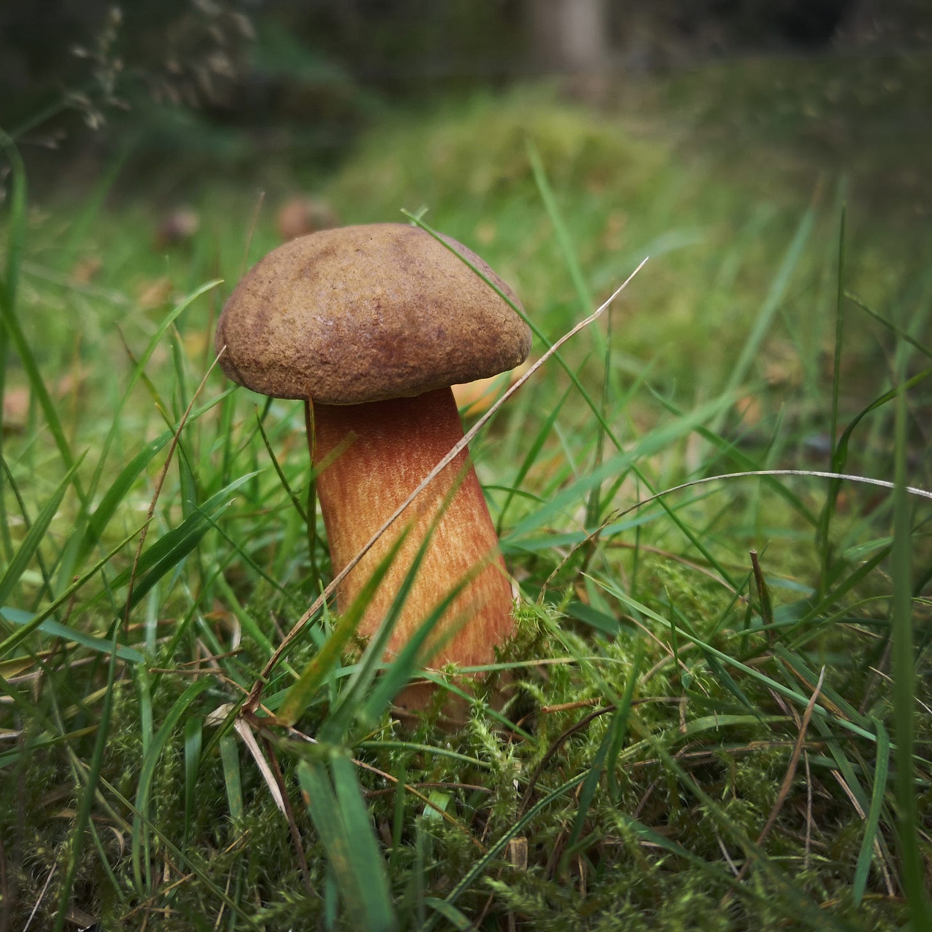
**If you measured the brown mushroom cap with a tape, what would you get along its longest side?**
7 centimetres

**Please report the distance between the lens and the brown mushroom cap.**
22 centimetres

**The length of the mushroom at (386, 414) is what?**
11 centimetres

